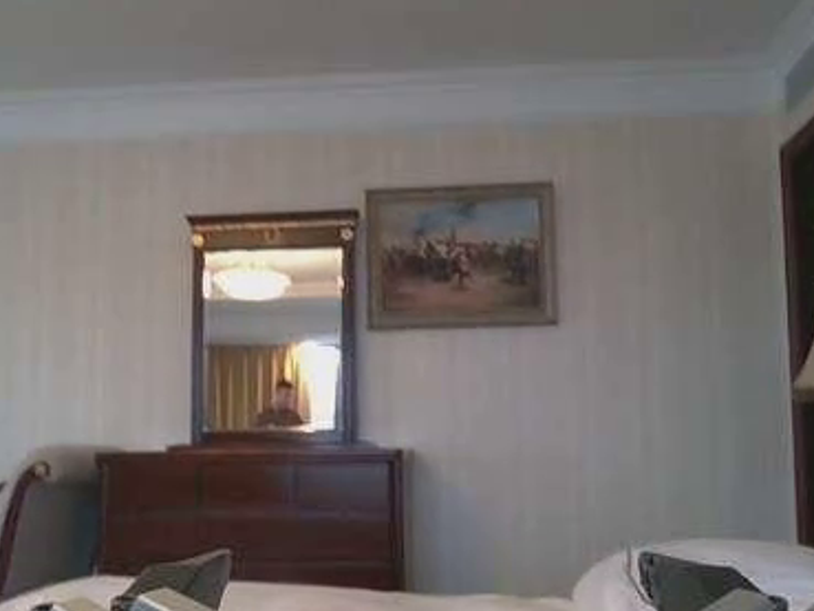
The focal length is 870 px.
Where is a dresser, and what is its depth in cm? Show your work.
Position in the image: (305, 512)
Edges: (103, 509), (403, 518)
Size in pixels = √((403 − 103)² + (518 − 509)²) = 300 px
Real size ≈ 109.7 cm
Depth = focal length × real size ÷ size in pixels = 870 × 109.7 ÷ 300 = 318.1 cm
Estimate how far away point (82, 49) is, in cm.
331.0
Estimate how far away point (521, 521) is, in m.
3.438
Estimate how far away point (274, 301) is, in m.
3.573
